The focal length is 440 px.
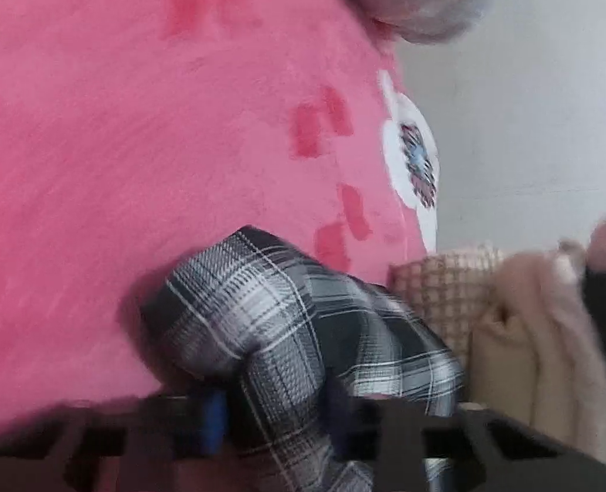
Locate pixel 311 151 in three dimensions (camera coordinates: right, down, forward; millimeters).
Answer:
(6, -63, 285)

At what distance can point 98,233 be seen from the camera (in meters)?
0.126

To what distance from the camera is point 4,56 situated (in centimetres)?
10.3

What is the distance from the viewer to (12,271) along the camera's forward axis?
96mm

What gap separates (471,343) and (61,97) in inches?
12.35

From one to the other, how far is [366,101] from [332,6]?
4.08 inches

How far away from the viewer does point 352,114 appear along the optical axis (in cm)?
37.6

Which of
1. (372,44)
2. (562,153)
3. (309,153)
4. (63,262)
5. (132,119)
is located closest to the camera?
(63,262)

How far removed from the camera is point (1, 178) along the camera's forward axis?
0.098 m

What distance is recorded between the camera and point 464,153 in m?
1.189

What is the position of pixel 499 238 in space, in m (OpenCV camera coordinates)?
(0.542, -0.027, 1.125)

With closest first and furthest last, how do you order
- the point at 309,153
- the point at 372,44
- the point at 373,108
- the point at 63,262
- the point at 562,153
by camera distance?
1. the point at 63,262
2. the point at 309,153
3. the point at 373,108
4. the point at 372,44
5. the point at 562,153

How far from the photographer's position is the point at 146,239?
0.471ft

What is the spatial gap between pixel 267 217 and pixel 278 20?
6.27 inches

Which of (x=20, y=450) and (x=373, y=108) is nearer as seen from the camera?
(x=20, y=450)

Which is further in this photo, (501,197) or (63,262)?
(501,197)

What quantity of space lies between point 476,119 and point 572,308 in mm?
1070

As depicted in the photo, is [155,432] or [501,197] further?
[501,197]

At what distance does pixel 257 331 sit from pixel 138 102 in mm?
98

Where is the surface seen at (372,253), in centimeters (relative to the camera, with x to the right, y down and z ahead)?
(5.5, 0.5, 34.4)

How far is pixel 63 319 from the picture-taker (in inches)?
4.19

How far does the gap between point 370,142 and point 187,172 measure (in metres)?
0.262

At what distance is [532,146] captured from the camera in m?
1.100
